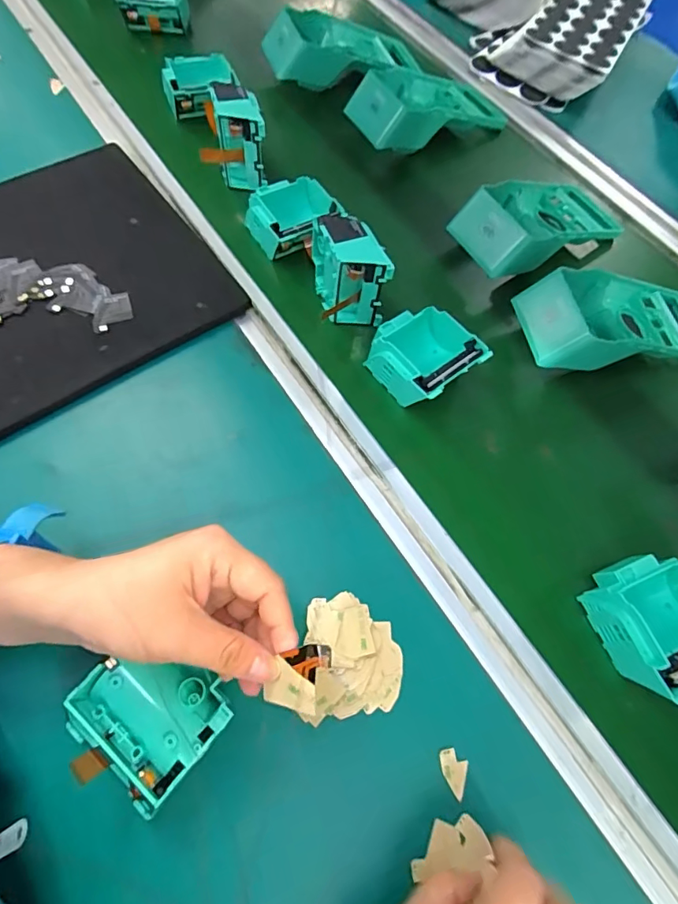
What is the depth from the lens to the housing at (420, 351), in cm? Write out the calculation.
Opposite edges: (378, 382), (459, 323)
True span across the view ≈ 8.3 cm
Span in the image = √((459 - 378)² + (382 - 323)²) = 100 px
Focal length ≈ 480 px
Distance = focal length · true span / span in the image = 480 · 8.3 / 100 = 39.8 cm
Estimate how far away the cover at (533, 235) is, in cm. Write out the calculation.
Opposite edges: (447, 227), (621, 232)
True span across the view ≈ 17.4 cm
Span in the image = √((621 - 447)² + (232 - 227)²) = 174 px
Distance = focal length · true span / span in the image = 480 · 17.4 / 174 = 48.0 cm
